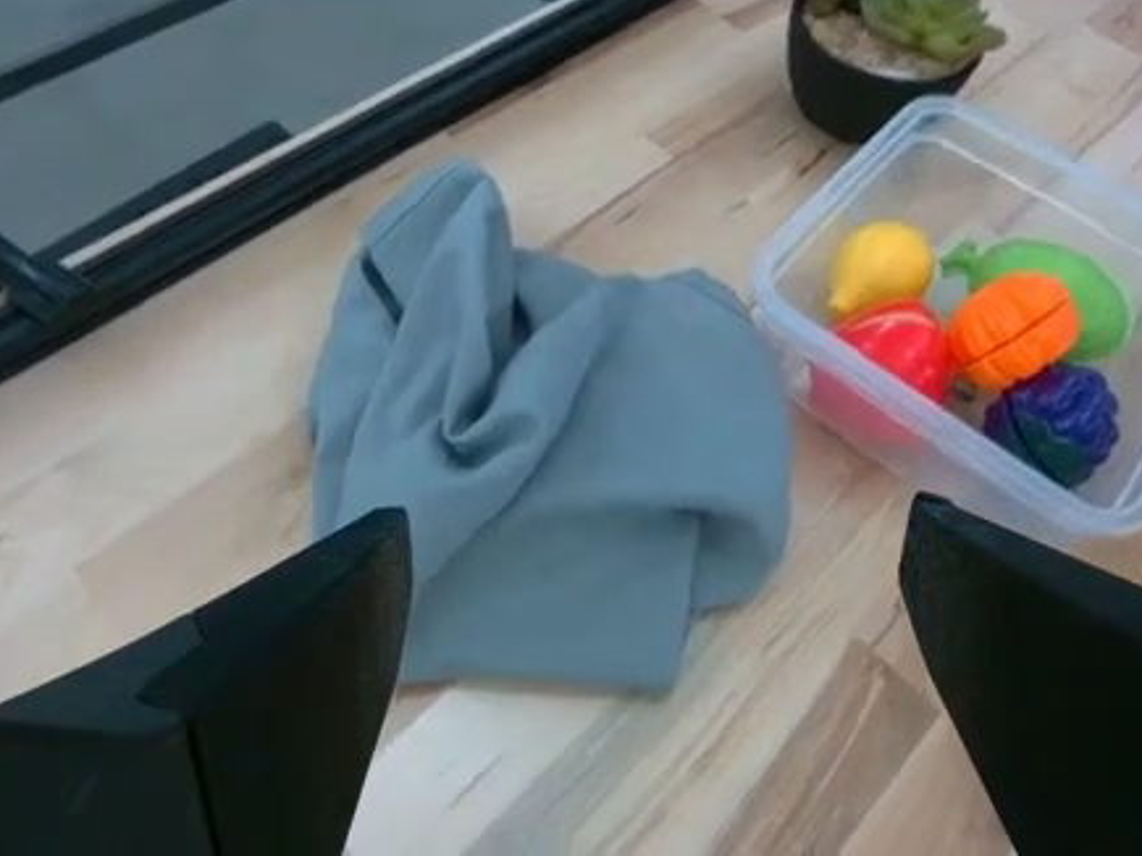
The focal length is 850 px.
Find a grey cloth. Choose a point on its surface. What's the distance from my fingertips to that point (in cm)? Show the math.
Where the fingertips would meet: pixel (651, 540), depth ≈ 11.0 cm
Grey cloth: pixel (549, 397), depth ≈ 29.5 cm
Forward = object depth − fingertip depth = 29.5 − 11.0 = 18.5 cm
Right of the fingertips ≈ -1.8 cm
Down from the fingertips ≈ -1.7 cm
Distance = √(forward² + right² + down²) = √(18.5² + (-1.8)² + (-1.7)²) = 18.7 cm
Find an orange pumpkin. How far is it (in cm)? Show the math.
Pixel: (1017, 326)
Edge pixels: (952, 358), (1072, 298)
Apparent size = √((1072 − 952)² + (358 − 298)²) = 134 px
True size ≈ 5.4 cm
Distance = focal length × true size ÷ apparent size = 850 × 5.4 ÷ 134 = 34.3 cm
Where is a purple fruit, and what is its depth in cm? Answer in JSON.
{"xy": [1051, 418], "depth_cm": 33.3}
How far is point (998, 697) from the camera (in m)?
0.085
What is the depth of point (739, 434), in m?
0.319
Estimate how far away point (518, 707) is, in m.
0.306
